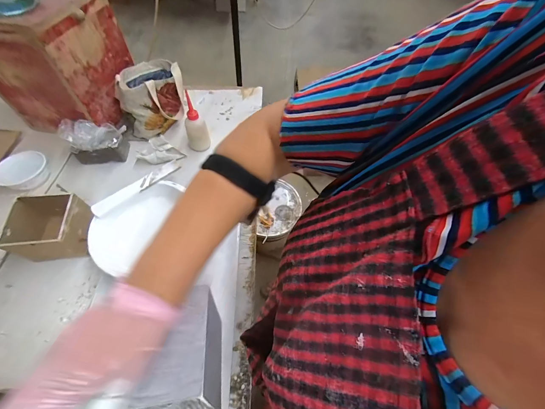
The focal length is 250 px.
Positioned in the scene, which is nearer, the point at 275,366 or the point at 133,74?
the point at 275,366

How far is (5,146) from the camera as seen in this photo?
2.247 ft

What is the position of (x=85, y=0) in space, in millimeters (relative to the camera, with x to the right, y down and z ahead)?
(-440, -481, 584)

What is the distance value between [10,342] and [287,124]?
0.676 metres

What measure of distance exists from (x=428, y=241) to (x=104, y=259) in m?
0.550

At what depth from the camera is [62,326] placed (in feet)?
1.651

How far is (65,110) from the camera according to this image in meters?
0.659

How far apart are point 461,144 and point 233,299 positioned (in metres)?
0.501

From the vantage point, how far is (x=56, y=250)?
0.510 metres

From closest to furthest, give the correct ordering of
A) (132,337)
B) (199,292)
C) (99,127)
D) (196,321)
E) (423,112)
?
(423,112), (132,337), (196,321), (199,292), (99,127)

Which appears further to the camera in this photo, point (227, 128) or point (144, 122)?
point (227, 128)

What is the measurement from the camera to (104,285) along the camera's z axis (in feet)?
1.775

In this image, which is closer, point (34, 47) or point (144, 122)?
point (34, 47)

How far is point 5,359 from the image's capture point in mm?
471

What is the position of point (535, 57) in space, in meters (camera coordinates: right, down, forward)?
(0.128, -0.072, 0.121)

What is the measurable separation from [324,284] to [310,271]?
0.017 meters

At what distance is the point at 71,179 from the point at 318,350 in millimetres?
796

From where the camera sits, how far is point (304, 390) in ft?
0.587

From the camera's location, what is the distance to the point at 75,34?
1.890 ft

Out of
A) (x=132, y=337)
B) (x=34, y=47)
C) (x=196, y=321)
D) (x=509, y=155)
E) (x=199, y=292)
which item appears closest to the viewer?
(x=509, y=155)

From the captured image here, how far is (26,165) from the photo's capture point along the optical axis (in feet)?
2.077

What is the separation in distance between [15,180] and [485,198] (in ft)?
2.919

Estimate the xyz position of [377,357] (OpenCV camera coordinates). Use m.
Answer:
(0.065, 0.095, 0.154)
